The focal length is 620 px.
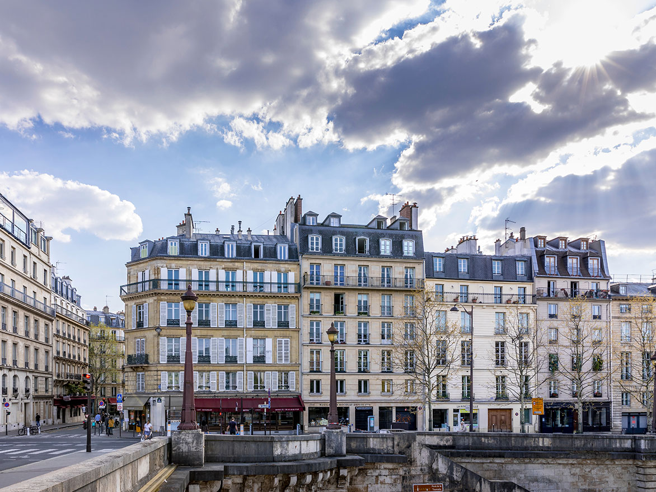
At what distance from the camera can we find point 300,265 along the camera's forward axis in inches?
1843

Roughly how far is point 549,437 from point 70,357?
58299 millimetres

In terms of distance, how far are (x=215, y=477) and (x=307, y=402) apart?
31.2 m

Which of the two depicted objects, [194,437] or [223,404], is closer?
[194,437]

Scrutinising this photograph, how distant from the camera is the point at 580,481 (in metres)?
23.5

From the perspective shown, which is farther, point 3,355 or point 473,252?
point 473,252

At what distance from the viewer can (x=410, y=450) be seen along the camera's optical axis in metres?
21.3

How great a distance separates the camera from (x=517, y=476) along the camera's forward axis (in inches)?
897

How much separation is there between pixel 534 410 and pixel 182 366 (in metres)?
23.6

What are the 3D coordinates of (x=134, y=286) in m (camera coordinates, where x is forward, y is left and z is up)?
(46.19, 14.39, -3.03)

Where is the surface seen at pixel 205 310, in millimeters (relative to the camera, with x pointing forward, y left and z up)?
(44859, 8851, -4640)

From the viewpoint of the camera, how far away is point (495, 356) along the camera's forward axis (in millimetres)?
49180

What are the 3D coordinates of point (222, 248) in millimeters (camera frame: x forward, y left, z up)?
(46580, 7892, -213)

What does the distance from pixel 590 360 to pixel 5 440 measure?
140 feet

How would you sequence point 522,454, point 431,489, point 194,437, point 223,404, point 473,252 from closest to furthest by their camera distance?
point 194,437
point 431,489
point 522,454
point 223,404
point 473,252

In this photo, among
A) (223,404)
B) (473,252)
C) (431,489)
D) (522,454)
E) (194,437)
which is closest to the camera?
(194,437)

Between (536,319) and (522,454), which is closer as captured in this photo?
(522,454)

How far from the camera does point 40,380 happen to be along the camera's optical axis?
53.7m

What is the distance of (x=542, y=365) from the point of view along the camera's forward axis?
163 feet

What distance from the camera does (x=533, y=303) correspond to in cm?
5069

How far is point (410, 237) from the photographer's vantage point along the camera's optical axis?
1957 inches

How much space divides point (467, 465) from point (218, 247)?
2856 cm

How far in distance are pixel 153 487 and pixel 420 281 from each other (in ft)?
128
